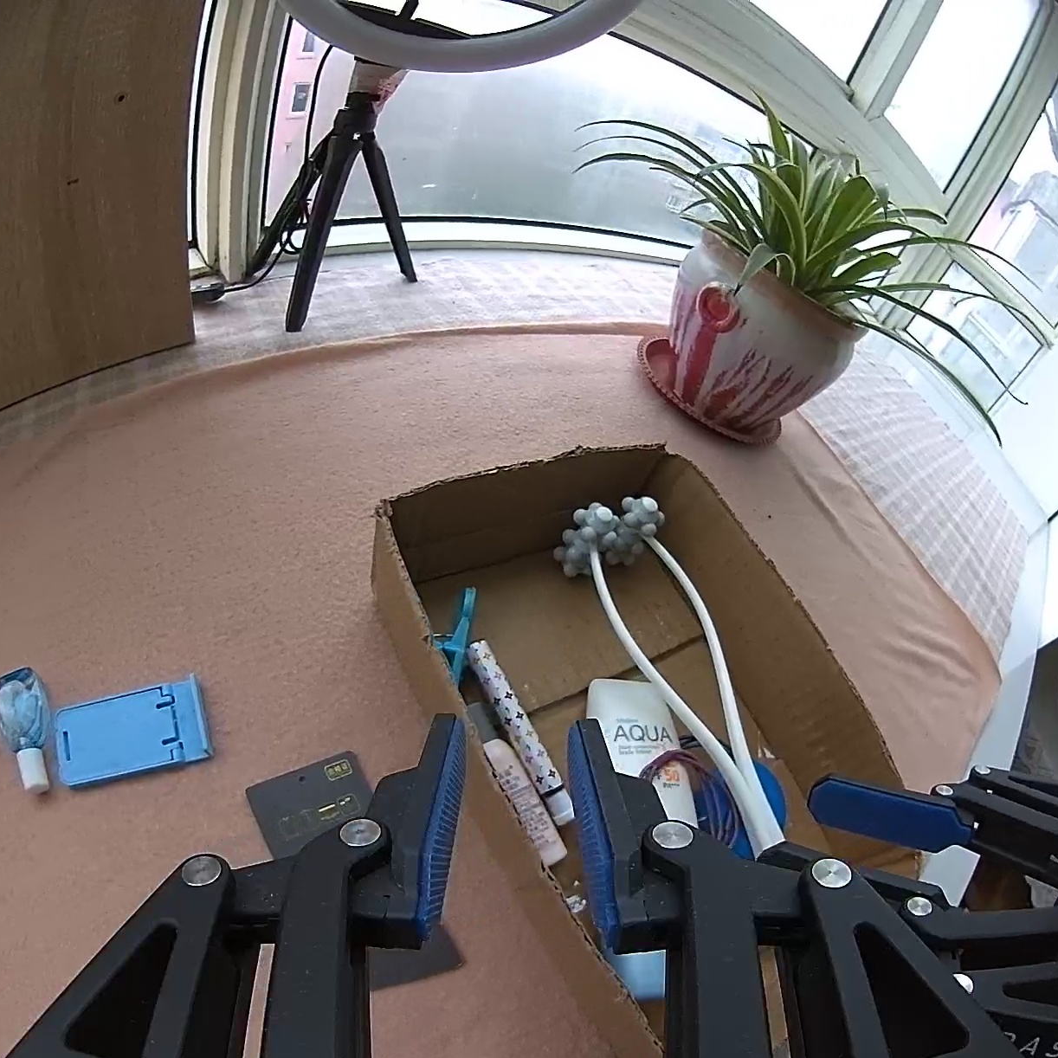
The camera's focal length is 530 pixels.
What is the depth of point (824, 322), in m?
0.30
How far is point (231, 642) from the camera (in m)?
0.21
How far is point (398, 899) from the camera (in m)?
0.07
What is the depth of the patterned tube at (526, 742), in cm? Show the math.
Real span ~ 8.2 cm
Endpoints: (472, 642), (568, 821)
Apparent span = sqrt((568 - 472)**2 + (821 - 642)**2) = 203 px
Depth = focal length * real span / apparent span = 530 * 8.2 / 203 = 21.4 cm
